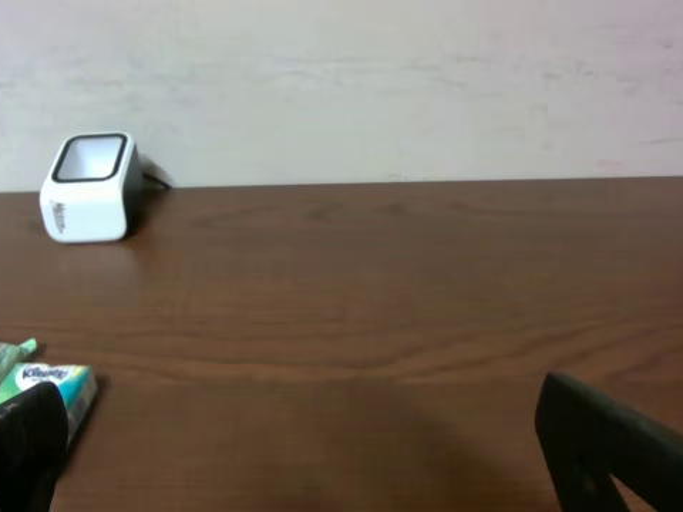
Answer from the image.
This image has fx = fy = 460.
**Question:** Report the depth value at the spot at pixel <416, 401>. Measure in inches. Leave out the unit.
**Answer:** 12.0

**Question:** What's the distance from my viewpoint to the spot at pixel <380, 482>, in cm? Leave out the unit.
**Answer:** 25.5

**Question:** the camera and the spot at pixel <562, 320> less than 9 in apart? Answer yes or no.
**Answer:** no

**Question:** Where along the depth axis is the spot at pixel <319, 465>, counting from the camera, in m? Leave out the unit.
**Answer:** 0.263

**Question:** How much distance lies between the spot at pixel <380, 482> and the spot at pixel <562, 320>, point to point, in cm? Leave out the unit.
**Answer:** 20.7

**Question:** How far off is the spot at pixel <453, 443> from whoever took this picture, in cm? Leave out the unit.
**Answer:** 27.8

